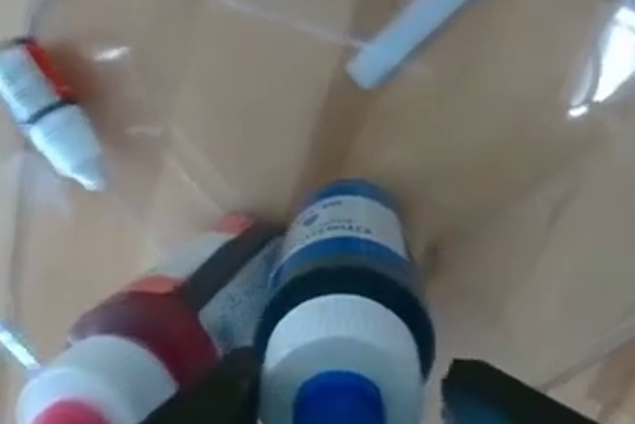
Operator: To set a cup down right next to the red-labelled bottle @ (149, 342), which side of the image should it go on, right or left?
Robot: Left.
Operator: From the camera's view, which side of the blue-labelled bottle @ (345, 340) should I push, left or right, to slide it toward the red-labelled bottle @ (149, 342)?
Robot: Right.
